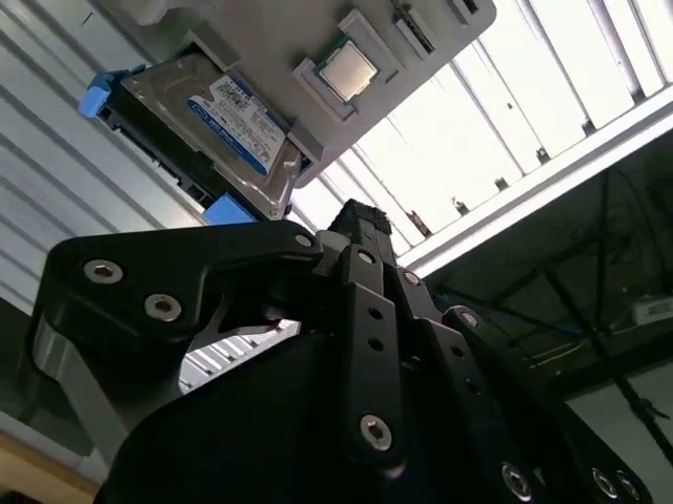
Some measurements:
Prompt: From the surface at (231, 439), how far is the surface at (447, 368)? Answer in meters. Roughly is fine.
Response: about 0.05m

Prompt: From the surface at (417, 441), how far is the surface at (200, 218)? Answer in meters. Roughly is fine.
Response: about 0.37m

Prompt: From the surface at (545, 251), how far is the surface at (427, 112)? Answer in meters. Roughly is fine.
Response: about 1.18m

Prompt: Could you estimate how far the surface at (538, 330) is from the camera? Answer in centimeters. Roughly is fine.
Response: about 149cm

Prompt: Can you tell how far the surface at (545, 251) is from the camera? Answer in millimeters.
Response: about 1348mm

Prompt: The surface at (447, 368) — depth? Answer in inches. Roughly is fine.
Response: about 3in

